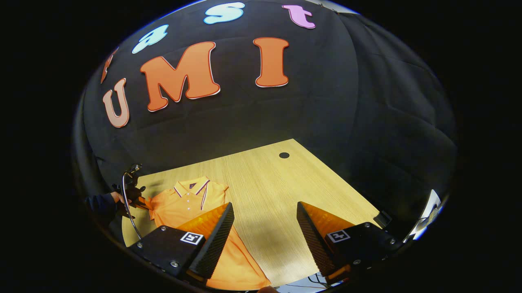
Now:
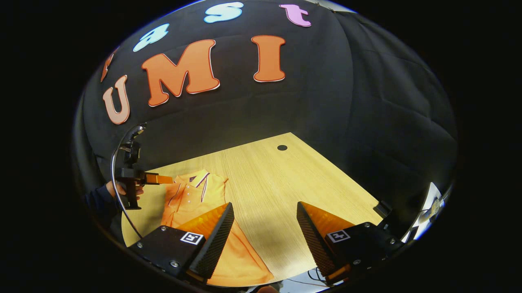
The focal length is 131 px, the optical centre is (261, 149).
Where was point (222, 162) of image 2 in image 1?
[223, 169]
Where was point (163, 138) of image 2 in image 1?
[163, 143]
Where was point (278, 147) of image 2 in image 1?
[280, 154]
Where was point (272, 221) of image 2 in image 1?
[271, 231]
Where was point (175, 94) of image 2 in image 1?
[175, 99]
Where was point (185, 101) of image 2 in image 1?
[184, 106]
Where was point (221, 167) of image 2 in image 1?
[222, 174]
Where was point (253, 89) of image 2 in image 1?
[254, 94]
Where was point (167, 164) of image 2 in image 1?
[167, 169]
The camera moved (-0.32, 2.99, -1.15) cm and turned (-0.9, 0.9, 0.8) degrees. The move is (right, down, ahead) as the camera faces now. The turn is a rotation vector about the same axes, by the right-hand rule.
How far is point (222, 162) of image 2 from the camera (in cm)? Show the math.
In image 1: (223, 169)
Lens distortion: small
With the camera's turn undone = (223, 169) rotated by (0.9, -0.9, -0.8) degrees = (221, 168)
Disparity in y = 168 - 162 = 6 px, too small to triangulate
Depth ≈ 61.3 cm
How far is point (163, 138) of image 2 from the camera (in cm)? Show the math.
In image 1: (163, 143)
Lens distortion: too large to triangulate
Depth ≈ 53.2 cm
